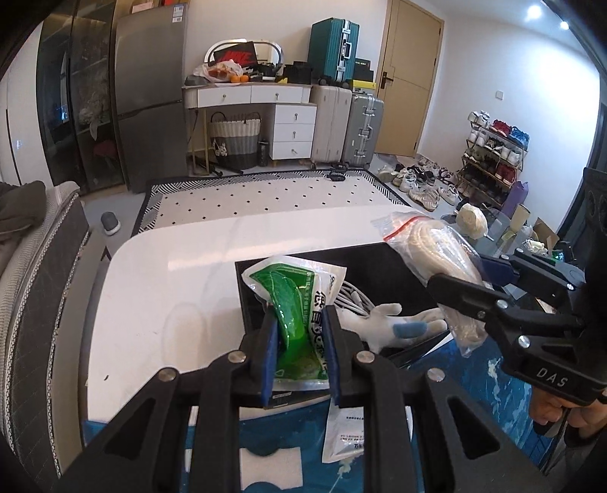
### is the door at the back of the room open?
No, it's closed.

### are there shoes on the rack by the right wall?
Yes, several pairs.

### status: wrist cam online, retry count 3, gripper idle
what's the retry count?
3

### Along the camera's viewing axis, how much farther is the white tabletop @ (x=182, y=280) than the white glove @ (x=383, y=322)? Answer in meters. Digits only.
0.087

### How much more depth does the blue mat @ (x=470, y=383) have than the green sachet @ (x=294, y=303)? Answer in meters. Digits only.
0.070

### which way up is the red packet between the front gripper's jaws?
The packet between the jaws is green and white, not red.

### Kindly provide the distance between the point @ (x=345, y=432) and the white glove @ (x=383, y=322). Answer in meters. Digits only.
0.098

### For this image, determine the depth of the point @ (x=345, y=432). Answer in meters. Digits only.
0.144

